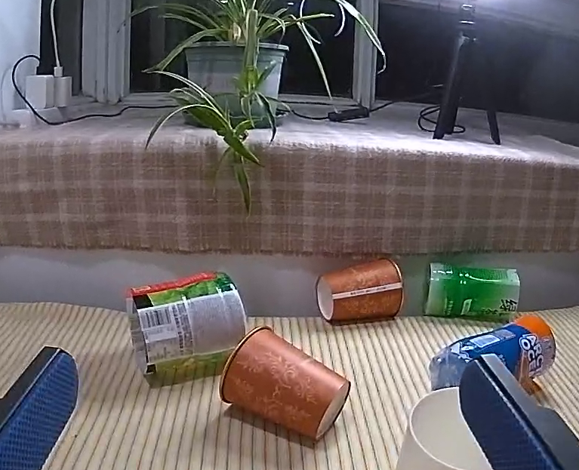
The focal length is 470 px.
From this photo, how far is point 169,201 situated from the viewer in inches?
19.96

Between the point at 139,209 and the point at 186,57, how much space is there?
0.234 meters

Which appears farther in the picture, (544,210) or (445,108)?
(445,108)

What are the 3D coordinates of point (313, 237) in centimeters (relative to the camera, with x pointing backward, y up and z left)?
(-53.6, -0.2, -2.8)

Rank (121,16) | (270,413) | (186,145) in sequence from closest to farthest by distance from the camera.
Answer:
(270,413), (186,145), (121,16)

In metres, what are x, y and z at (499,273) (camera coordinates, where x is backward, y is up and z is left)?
(-0.518, -0.047, -0.252)

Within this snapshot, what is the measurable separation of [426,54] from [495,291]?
929mm

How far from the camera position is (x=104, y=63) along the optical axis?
3.574 feet

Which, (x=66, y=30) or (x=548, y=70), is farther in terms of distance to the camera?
(x=548, y=70)

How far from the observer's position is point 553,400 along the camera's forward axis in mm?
376

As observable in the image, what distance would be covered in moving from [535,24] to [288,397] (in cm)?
140.3

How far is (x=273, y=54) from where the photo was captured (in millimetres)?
601

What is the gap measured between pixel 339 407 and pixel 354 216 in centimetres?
24.4

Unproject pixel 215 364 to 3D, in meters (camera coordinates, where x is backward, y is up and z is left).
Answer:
(-0.421, -0.121, 0.068)

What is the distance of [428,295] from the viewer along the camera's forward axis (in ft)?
1.716

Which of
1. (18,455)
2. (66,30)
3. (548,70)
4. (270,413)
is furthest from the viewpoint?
(548,70)

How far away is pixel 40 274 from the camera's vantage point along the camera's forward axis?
52.4 centimetres

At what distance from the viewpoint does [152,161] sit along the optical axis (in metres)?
0.492

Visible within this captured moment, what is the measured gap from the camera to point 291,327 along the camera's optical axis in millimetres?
501

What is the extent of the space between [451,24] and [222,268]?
1.072 m

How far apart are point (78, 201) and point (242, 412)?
0.307 m

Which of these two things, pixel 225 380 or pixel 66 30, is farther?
pixel 66 30

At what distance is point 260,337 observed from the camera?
0.353 m
